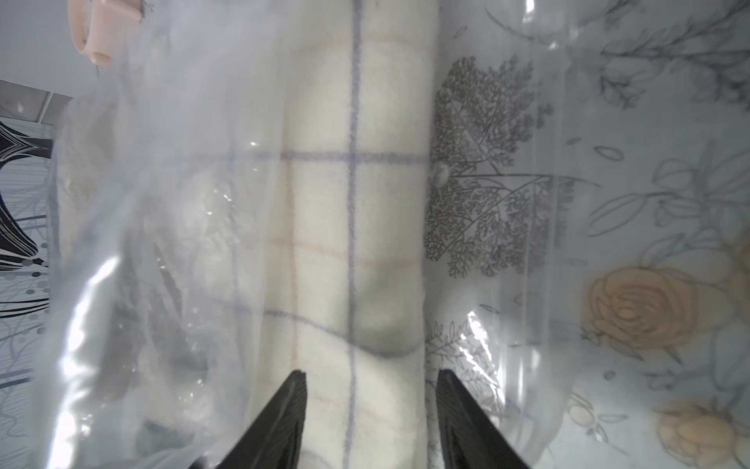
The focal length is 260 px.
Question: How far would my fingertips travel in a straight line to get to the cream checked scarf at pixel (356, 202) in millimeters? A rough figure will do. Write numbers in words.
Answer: sixty-two millimetres

